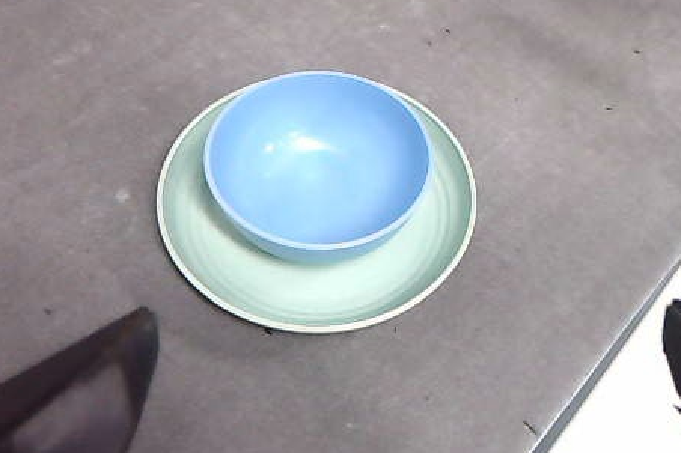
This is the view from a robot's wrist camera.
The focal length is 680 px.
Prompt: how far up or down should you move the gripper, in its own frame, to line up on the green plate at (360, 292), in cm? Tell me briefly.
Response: Move 15.4 cm down.

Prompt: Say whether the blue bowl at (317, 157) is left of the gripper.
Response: yep

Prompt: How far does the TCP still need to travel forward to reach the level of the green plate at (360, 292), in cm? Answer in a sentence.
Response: The remaining forward travel before the fingers are even with the green plate at (360, 292) is 26.1 cm.

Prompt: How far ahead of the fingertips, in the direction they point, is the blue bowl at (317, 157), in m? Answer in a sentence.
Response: The approach-axis offset between the TCP and the blue bowl at (317, 157) is 0.339 m.

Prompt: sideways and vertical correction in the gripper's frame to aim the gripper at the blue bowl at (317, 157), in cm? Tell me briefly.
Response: Move 6.8 cm left and 9.4 cm down.

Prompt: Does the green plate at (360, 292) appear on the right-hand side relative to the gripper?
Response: nope

